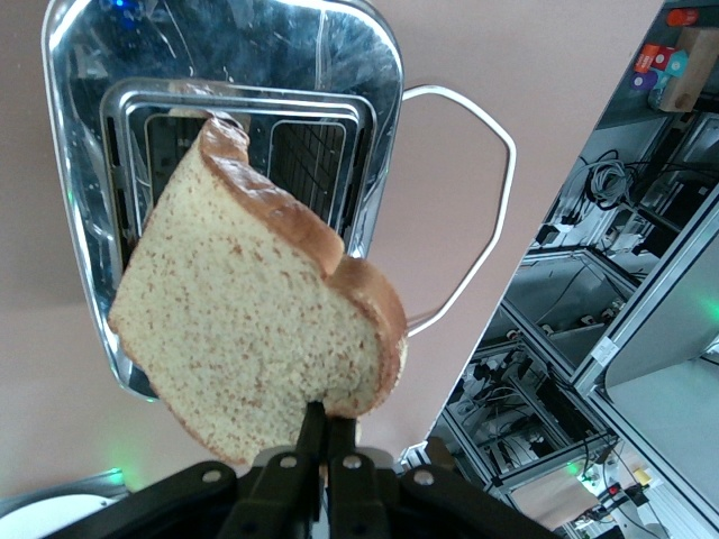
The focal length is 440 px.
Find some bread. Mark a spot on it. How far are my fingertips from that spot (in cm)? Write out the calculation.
Where the fingertips would meet: at (333, 429), depth ≈ 16.4 cm
Bread: at (247, 337), depth ≈ 15.1 cm
Forward = object depth - fingertip depth = 15.1 - 16.4 = -1.3 cm
Right of the fingertips ≈ -2.9 cm
Down from the fingertips ≈ -3.7 cm
Total distance = sqrt(forward^2 + right^2 + down^2) = sqrt((-1.3)^2 + (-2.9)^2 + (-3.7)^2) = 4.9 cm
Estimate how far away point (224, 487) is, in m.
0.106
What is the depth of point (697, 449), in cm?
121.3
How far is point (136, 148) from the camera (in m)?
0.177
